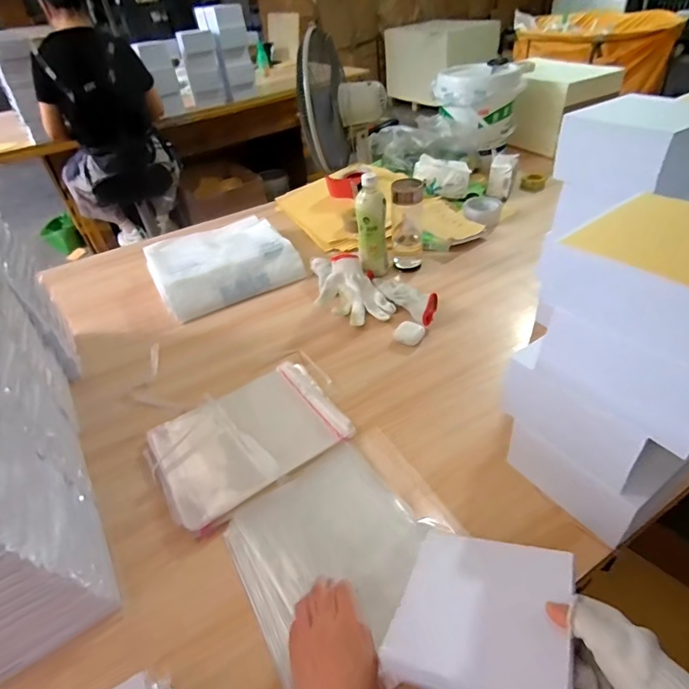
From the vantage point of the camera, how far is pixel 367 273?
0.94 m

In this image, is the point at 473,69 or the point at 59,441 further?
the point at 473,69

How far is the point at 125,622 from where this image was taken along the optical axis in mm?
481

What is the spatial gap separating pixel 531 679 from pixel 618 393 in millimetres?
251

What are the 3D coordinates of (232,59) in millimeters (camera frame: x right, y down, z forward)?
(-581, -1477, 2262)

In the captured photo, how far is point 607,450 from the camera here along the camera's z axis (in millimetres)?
440

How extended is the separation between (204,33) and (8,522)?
2.54m

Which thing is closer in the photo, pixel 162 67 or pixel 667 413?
pixel 667 413

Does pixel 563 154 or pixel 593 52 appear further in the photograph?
pixel 593 52

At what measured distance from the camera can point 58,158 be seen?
2.17 meters

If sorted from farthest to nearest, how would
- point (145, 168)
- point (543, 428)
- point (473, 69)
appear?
point (145, 168)
point (473, 69)
point (543, 428)

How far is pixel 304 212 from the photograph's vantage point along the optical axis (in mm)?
1232

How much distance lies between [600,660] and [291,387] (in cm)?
48.9

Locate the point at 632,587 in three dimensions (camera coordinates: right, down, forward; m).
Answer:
(0.556, 0.470, 0.843)

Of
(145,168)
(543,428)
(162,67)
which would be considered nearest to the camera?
(543,428)

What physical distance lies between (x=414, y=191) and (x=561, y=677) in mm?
776

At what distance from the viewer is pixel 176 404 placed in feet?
2.41

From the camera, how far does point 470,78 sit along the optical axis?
1.27 m

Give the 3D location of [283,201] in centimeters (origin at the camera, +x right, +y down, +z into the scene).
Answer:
(-18.7, -43.7, 133.0)

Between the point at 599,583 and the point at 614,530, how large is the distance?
1.690 ft

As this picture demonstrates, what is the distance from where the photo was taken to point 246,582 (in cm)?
50.0

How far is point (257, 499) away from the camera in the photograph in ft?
1.85

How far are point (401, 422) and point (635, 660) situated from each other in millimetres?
401
